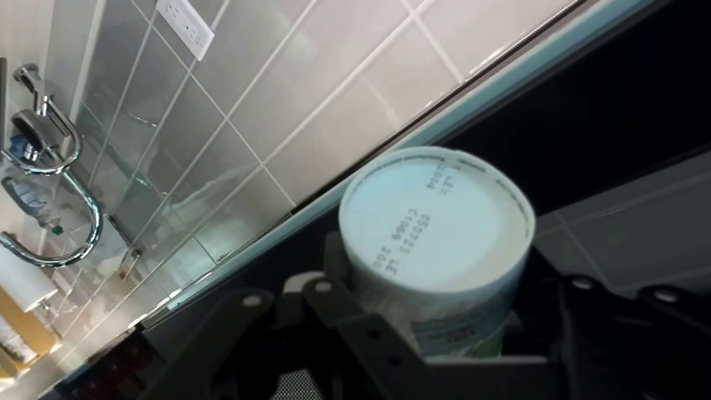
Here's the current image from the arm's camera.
Question: Distance of the spot at (21, 11) from the lens, in cm? No need to be exact.
Answer: 81

Question: Which of the two, the spot at (555, 396) or the spot at (132, 219), is further from the camera?
Answer: spot at (132, 219)

Question: Estimate the real-world distance between the spot at (479, 350) and the spot at (254, 191). Report lengths in cm. No need to be exact.
Answer: 75

Question: Checking: how far is the spot at (305, 26) from my camera right now, in cm? No need to be exact.
Answer: 61

Question: Now determine: the spot at (254, 191) or the spot at (479, 350), which is farther from the camera?
Answer: spot at (254, 191)

Question: Is the camera more than 170 centimeters away from the spot at (141, 49)? (Y/N)
Answer: N

Question: Distance between the spot at (132, 219) and the spot at (141, 49) please
Report lengths in cm. No need to be exact.
Answer: 54

